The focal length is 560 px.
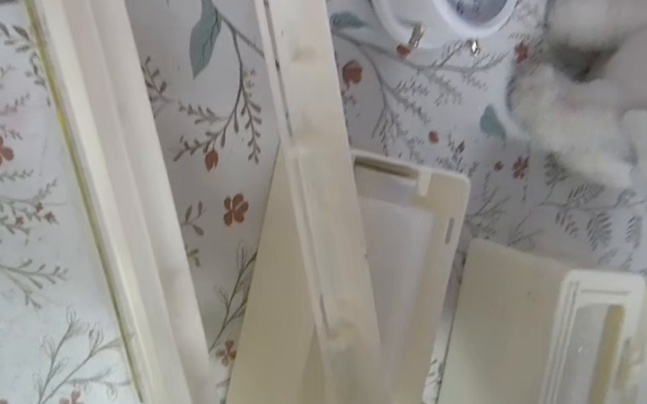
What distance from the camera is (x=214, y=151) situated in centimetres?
29.9

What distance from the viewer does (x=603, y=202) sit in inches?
19.55

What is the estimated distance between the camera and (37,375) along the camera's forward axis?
10.88 inches

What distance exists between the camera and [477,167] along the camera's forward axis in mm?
410

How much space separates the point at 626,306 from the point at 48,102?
0.381 metres

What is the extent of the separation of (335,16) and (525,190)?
0.671ft

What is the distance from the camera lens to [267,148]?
31.5 cm

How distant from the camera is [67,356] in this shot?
0.927ft

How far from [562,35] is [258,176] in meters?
0.267

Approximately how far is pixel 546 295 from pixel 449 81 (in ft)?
0.456

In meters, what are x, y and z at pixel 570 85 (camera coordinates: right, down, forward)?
(0.171, -0.080, 0.412)

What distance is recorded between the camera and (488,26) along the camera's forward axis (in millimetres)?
330

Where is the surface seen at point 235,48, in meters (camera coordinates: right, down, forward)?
(-0.049, -0.078, 0.292)

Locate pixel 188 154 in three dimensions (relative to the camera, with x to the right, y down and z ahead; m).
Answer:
(-0.073, -0.025, 0.291)

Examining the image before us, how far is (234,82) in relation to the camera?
0.296m

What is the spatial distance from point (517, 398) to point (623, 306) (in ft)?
0.309

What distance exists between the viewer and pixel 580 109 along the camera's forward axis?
397mm
